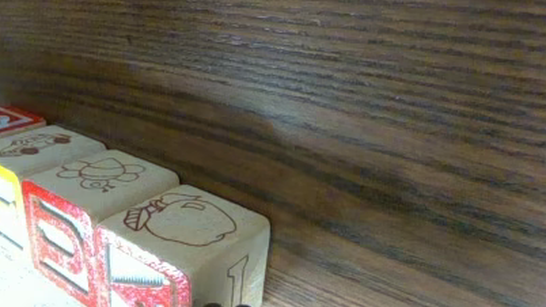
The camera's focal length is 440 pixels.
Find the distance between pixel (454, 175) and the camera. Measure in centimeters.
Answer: 8.6
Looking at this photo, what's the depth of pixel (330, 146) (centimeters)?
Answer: 9.8
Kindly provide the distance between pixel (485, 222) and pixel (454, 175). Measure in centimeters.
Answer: 1.0
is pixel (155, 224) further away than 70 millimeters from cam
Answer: Yes
